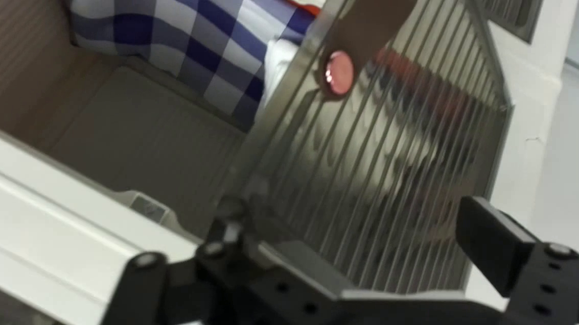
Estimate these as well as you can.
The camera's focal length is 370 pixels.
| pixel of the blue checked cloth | (175, 28) |
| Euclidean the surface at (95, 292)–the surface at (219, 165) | 348 mm |
